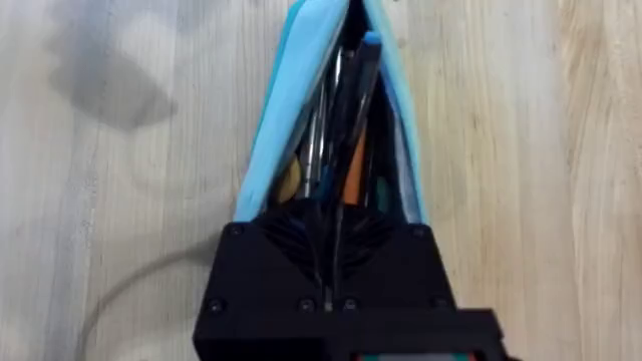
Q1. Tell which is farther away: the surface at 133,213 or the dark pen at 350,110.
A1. The surface at 133,213.

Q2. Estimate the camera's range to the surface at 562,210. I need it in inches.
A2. 11.8 inches.

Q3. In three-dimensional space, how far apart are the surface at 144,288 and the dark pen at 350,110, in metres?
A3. 0.198 metres.

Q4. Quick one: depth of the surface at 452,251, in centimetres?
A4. 28.4 centimetres.

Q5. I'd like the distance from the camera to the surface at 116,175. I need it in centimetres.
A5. 25.9 centimetres.

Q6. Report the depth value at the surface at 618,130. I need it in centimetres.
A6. 31.5 centimetres.

